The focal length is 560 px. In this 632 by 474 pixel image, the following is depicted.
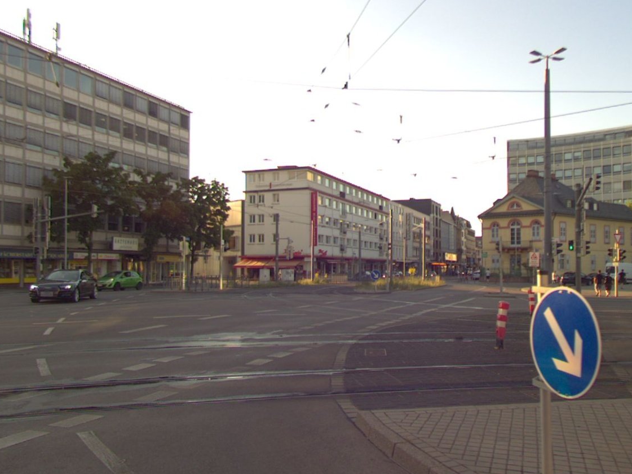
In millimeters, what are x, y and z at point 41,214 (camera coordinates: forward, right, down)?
(42864, -20405, -1640)

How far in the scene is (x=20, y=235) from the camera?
46.6 meters

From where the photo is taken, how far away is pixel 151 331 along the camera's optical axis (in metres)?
12.8

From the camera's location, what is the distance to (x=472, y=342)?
34.3 feet

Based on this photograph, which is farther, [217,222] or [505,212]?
[505,212]

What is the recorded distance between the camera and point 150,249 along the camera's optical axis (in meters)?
53.3

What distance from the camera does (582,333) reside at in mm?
12388

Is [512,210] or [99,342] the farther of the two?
[512,210]

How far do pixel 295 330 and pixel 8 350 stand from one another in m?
5.65

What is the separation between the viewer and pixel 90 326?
1393 cm

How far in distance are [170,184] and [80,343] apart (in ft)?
180

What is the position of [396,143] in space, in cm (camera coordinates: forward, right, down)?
(1686, 245, -273)

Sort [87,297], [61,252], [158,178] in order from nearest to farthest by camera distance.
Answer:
[87,297]
[61,252]
[158,178]

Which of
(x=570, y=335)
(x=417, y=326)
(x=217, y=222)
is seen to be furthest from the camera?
(x=217, y=222)

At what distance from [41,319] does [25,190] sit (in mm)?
35119

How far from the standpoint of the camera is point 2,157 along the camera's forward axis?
45.4 metres

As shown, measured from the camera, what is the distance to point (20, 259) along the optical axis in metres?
44.7

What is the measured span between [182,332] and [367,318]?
19.2 ft

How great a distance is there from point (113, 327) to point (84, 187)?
34768 millimetres

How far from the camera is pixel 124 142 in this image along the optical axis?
57.7m

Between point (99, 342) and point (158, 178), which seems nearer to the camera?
point (99, 342)

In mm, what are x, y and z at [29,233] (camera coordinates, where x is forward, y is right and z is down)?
(47354, -23540, -233)

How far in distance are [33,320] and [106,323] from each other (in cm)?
298
